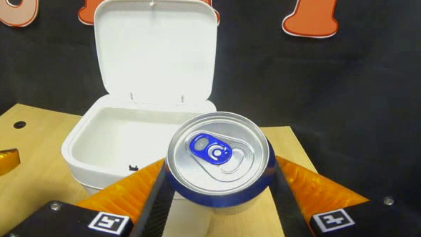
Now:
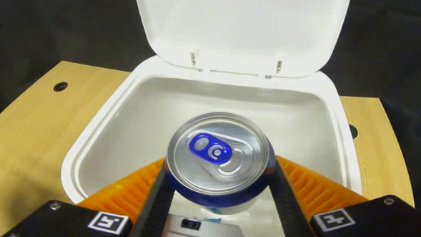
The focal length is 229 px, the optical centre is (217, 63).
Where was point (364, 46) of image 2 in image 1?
[262, 85]
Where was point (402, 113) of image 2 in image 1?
[313, 135]
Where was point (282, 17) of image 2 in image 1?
[180, 70]
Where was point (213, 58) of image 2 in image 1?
[143, 96]
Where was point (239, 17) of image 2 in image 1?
[157, 71]
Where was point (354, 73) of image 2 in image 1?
[259, 107]
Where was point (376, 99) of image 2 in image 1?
[286, 127]
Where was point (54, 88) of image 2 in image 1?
[14, 125]
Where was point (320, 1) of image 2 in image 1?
[200, 60]
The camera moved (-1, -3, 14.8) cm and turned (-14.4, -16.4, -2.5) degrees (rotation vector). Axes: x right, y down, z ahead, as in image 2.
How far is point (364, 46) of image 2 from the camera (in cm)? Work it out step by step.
Same point in image 1: (262, 85)
Lens distortion: too large to triangulate
Depth by eye ≈ 38.8 cm
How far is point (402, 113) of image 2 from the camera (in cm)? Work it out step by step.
Same point in image 1: (313, 135)
Lens distortion: too large to triangulate
Depth by eye ≈ 45.5 cm
